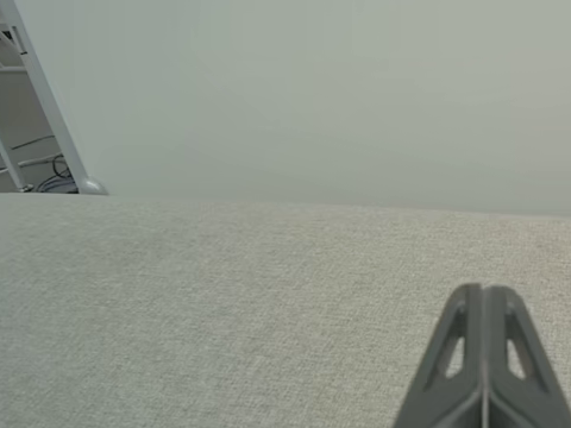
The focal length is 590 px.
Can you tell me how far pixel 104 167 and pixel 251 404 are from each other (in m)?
0.697

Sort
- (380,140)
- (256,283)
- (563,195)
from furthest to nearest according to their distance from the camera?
(380,140) > (563,195) > (256,283)

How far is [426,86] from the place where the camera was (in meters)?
0.634

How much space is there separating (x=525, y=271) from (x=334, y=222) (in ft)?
0.533

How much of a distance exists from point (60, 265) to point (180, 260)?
0.088m

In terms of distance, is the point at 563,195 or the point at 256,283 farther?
the point at 563,195

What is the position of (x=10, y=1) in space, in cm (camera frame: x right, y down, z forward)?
(-32.4, -25.8, 84.0)

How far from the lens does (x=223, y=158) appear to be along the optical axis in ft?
2.702

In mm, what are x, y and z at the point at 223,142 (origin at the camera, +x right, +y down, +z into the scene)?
(-75, -91, 808)

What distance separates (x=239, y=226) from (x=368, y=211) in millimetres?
100

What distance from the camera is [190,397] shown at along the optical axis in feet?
1.026

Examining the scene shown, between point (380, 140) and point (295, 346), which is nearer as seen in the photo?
point (295, 346)

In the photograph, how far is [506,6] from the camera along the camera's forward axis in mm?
550

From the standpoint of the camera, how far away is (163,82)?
2.629 ft

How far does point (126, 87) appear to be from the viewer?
2.731 ft

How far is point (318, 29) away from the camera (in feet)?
2.169

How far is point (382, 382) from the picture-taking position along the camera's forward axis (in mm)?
289

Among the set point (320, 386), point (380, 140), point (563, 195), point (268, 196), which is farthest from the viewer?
point (268, 196)

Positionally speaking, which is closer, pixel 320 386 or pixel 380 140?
pixel 320 386

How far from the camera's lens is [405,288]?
1.168 feet

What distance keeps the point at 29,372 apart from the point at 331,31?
0.449 meters

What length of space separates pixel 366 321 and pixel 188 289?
4.97 inches

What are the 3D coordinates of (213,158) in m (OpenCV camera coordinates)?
(-0.089, -0.072, 0.831)
